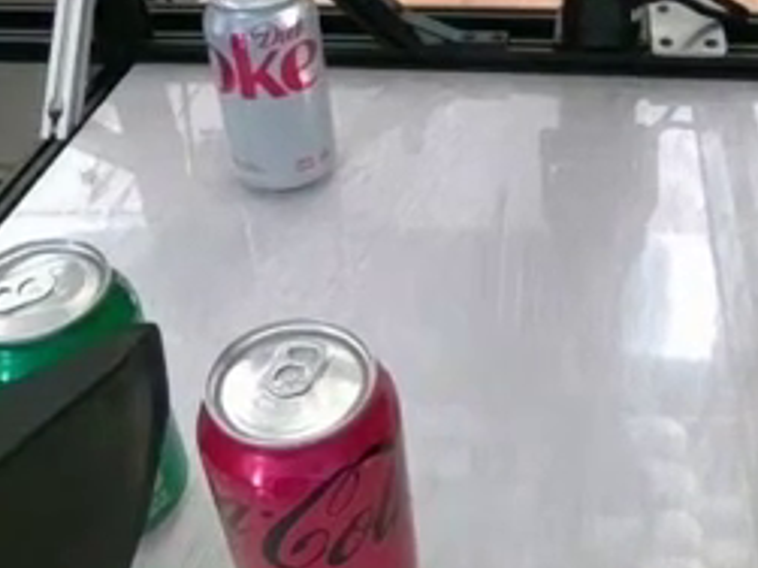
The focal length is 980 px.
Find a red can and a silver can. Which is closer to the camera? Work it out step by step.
Red can: at (303, 454), depth ≈ 29.1 cm
Silver can: at (261, 13), depth ≈ 54.5 cm
Depths: 29.1 < 54.5
Closer: red can
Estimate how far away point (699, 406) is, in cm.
45.5
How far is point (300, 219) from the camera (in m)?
0.594
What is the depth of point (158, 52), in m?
0.775
